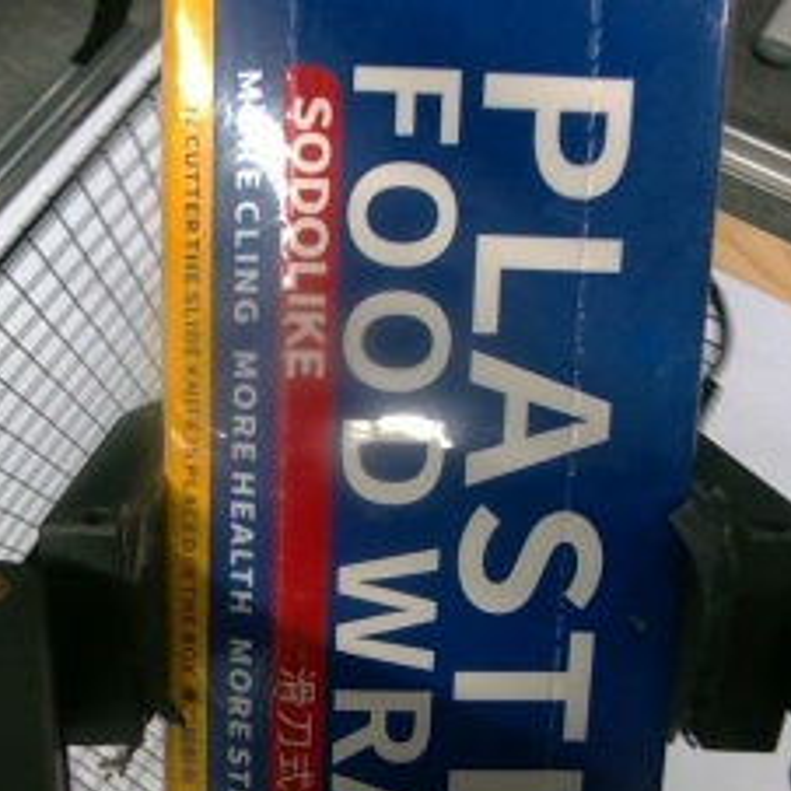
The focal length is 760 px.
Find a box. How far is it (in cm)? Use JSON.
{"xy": [439, 159], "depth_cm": 6.7}
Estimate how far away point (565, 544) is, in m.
0.071
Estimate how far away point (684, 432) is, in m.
0.070
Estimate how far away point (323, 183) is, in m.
0.067
